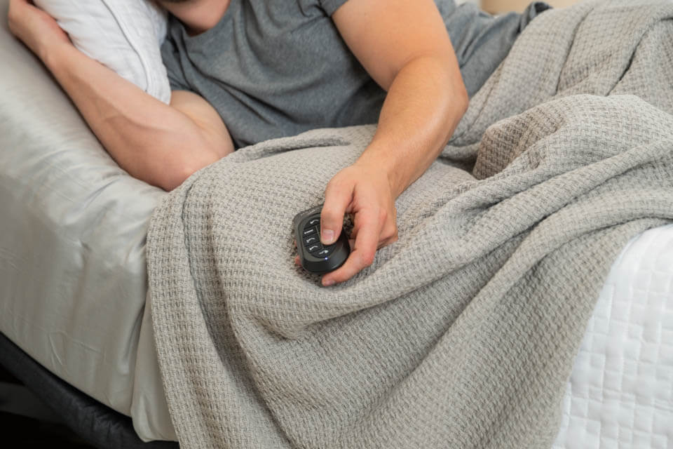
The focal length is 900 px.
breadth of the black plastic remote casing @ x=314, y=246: 6 cm.
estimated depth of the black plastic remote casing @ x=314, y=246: 102 cm.
